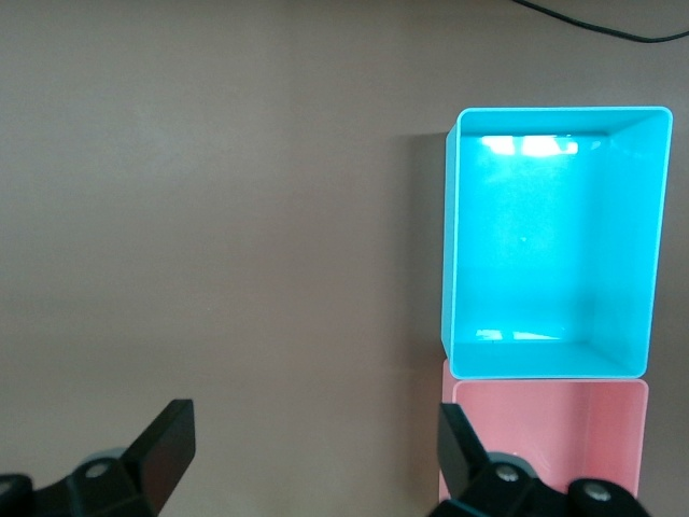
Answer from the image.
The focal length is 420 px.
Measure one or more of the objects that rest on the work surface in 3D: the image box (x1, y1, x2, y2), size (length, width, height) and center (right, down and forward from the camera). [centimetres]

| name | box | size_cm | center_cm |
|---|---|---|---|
| blue plastic bin | [441, 107, 672, 379] | [32.6, 24.8, 9.2] | [25.0, -1.9, 53.5] |

